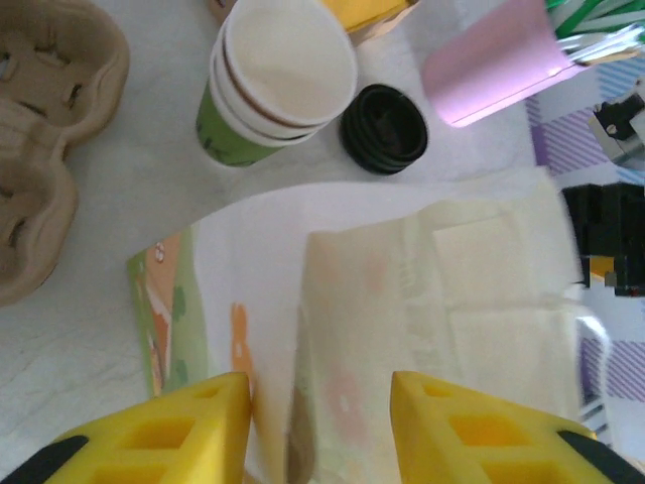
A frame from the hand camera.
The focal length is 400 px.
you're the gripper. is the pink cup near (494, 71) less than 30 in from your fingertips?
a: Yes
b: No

a

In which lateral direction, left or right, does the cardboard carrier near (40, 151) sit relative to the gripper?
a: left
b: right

a

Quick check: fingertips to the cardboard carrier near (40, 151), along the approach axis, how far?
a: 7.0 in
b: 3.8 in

a

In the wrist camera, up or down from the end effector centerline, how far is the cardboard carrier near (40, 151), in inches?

up: 0.6 in

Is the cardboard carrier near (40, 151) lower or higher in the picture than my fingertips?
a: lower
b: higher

b

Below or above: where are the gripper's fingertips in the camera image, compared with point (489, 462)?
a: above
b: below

a

